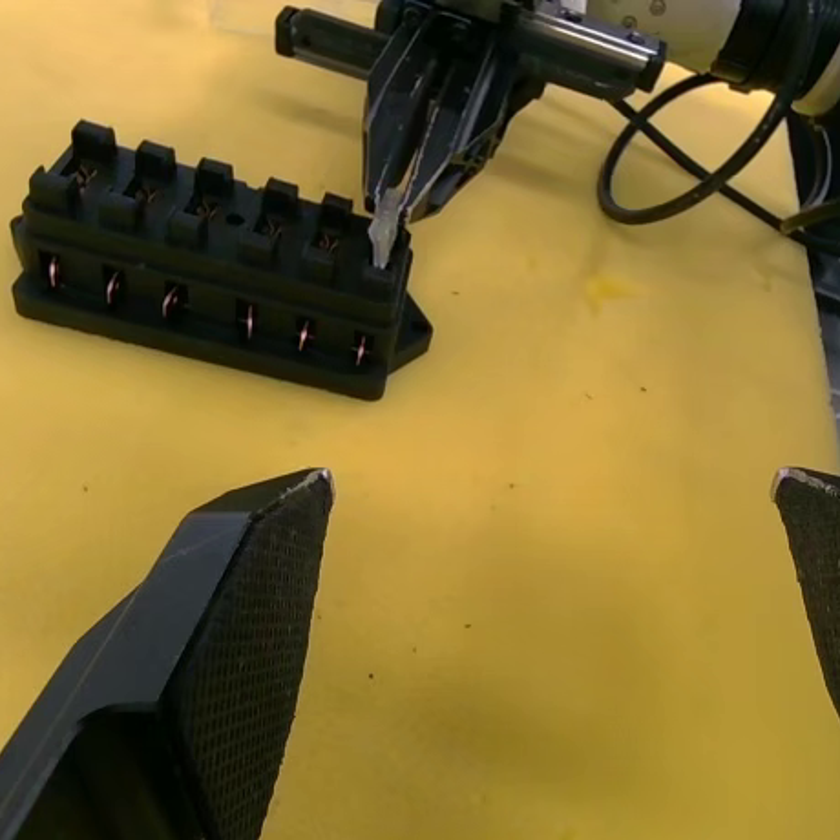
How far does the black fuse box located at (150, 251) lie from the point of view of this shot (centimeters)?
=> Approx. 17.2 cm.
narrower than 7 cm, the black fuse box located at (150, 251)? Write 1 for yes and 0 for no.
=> 1
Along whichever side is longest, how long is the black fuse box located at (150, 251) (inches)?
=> Approx. 3.9 in.
